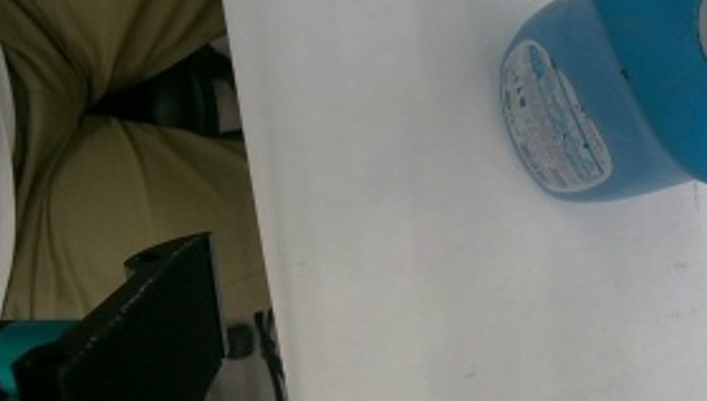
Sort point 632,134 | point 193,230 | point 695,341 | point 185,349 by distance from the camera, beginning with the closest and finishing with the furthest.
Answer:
point 185,349 < point 632,134 < point 695,341 < point 193,230

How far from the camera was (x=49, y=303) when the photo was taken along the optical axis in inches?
16.58

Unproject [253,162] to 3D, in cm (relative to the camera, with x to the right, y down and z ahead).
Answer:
(-5.2, -2.0, 30.1)

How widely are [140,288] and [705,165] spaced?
13.6 cm

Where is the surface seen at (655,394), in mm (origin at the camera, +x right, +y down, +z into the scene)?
(163, 105, 277)

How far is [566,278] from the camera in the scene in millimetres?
284

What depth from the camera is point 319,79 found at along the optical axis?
0.299m

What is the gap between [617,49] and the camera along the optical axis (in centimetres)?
13.8

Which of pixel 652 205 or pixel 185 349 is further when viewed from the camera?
pixel 652 205

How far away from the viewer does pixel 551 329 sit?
0.930 feet

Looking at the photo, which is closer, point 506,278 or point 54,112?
point 506,278

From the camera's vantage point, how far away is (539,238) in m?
0.286

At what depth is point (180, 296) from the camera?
0.087 metres

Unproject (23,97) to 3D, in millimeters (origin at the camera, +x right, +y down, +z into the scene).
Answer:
(-236, -74, 425)

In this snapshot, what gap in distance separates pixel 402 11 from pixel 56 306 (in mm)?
327

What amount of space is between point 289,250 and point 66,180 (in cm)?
22.8

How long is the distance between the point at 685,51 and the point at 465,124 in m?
0.168

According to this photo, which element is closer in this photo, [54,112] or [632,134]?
[632,134]

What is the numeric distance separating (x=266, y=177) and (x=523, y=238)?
14.1 centimetres

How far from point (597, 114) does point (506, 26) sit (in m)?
0.143

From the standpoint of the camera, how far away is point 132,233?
1.402ft

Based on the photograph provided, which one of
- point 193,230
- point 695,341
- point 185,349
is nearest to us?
point 185,349

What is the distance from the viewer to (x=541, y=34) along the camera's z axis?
0.202 meters
